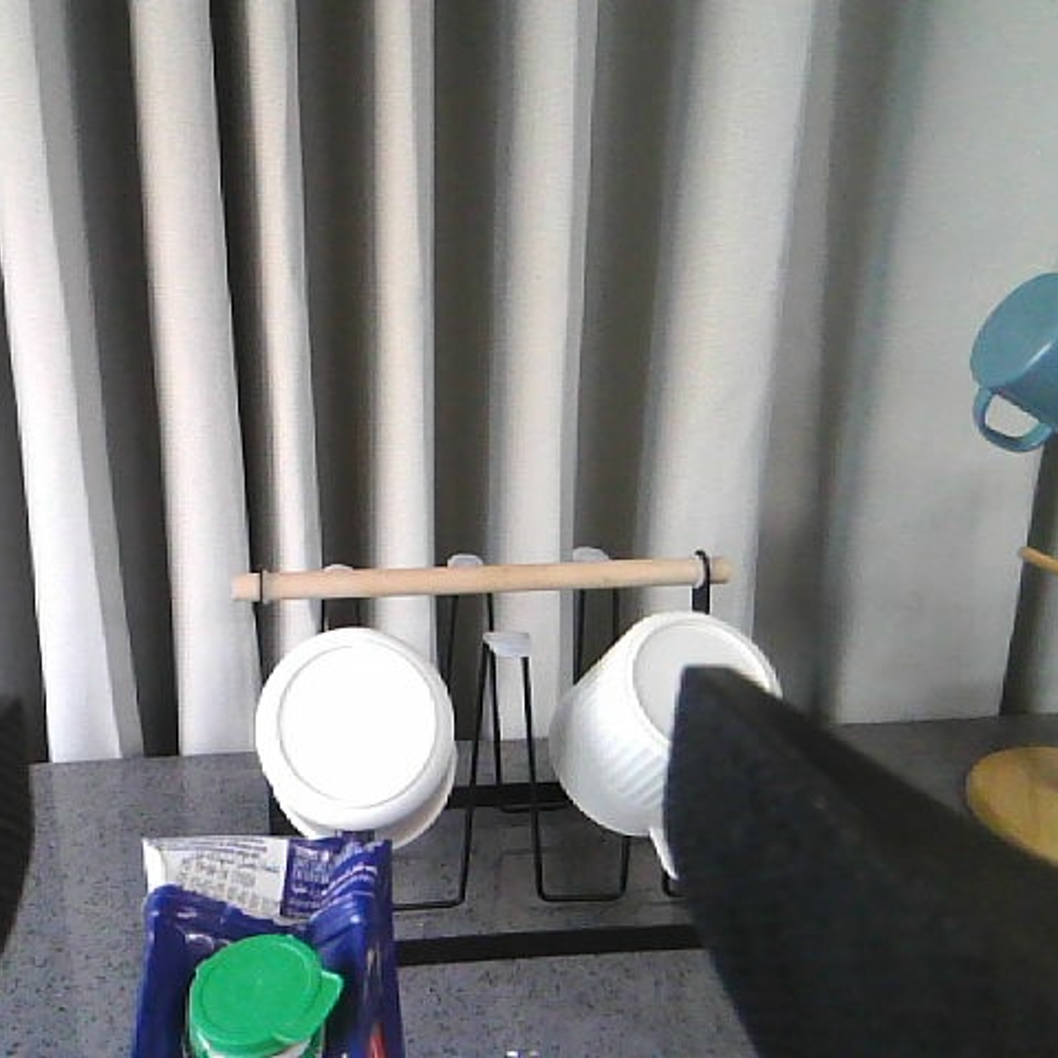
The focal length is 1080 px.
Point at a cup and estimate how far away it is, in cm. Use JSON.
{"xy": [1023, 351], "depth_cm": 54.0}
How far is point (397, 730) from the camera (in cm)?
46.2
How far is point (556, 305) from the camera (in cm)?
60.8
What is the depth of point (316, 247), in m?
0.60
